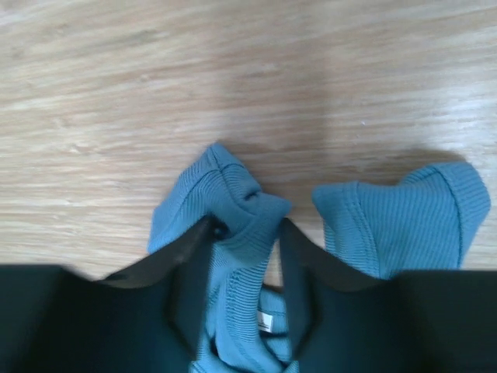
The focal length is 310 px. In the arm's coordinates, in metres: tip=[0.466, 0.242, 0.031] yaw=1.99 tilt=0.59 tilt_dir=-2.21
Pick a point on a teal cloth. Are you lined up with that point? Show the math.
Teal cloth: pixel (420, 223)
Going straight down, the gripper lands at: (243, 222)
Offset right in the image: about 0.074 m
Offset up in the image: about 0.018 m
Image right, in the arm's axes = (cos(yaw), sin(yaw)) = (cos(1.99), sin(1.99)) = (-0.407, 0.913)
Image up, in the arm's axes = (-sin(yaw), cos(yaw)) = (-0.913, -0.407)
Move = offset right * image right + offset up * image up = 0.074 * (-0.407, 0.913) + 0.018 * (-0.913, -0.407) = (-0.047, 0.060) m
New position = tip + move = (0.466, 0.242) + (-0.047, 0.060) = (0.419, 0.302) m
Length of the move = sqrt((-0.047)^2 + 0.060^2) = 0.076 m
Lined up (within 0.02 m)? 0.076 >= 0.02, so no
